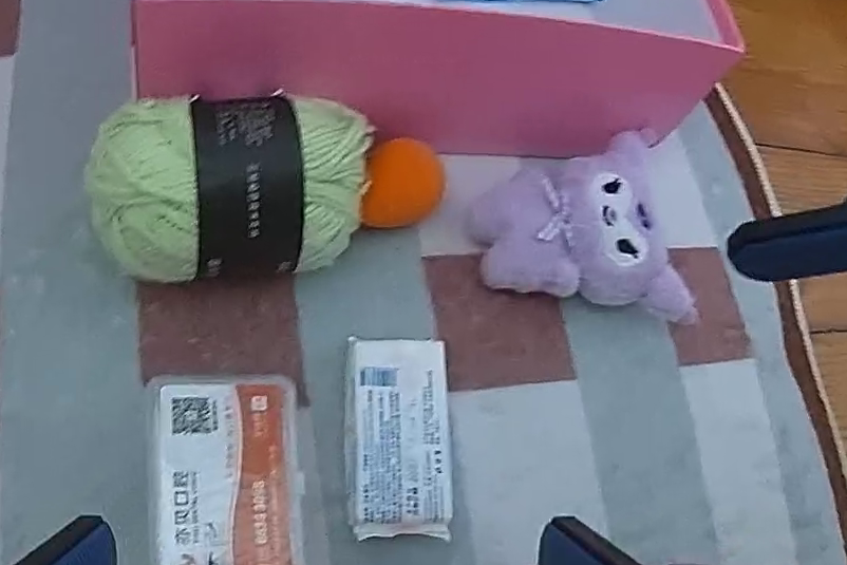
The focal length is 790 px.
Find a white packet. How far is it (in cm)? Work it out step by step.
Location: (397, 381)
Opposite edges: (393, 341), (401, 534)
Size in pixels = sqrt((401 - 393)^2 + (534 - 341)^2) = 193 px
Physical size ≈ 8.1 cm
Distance = focal length * physical size / size in pixels = 790 * 8.1 / 193 = 33.2 cm
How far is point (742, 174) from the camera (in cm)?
44.2
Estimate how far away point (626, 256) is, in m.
0.36
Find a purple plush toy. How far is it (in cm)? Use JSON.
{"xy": [567, 228], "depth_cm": 35.8}
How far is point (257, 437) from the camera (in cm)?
30.0
